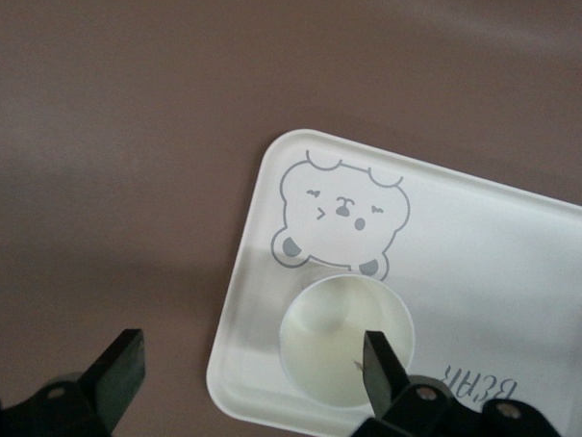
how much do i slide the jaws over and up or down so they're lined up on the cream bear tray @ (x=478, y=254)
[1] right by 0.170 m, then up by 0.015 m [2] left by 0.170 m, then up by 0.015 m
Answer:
1
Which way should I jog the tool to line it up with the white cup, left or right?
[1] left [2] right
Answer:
2
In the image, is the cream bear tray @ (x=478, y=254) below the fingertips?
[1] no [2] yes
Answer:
1
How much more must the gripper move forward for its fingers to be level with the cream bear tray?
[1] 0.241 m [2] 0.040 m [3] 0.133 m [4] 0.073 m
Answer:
3
